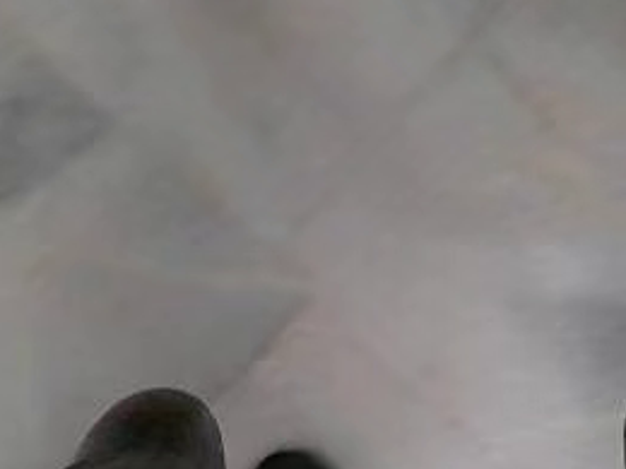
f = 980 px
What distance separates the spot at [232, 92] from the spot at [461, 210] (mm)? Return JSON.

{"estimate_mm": 173}

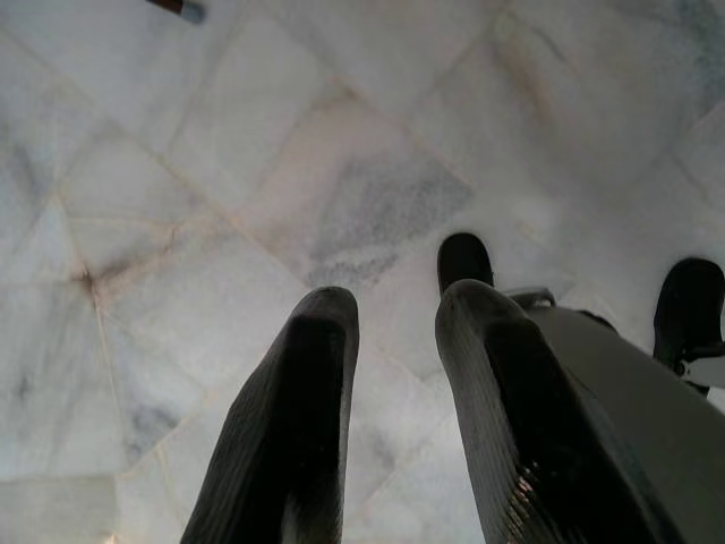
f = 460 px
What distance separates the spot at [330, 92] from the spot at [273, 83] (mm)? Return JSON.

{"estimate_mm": 83}

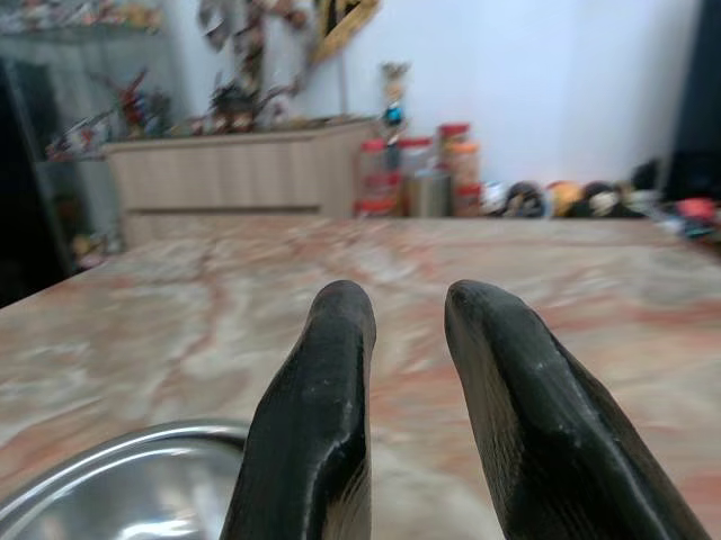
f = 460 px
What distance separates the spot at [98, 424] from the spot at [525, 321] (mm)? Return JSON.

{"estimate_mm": 355}

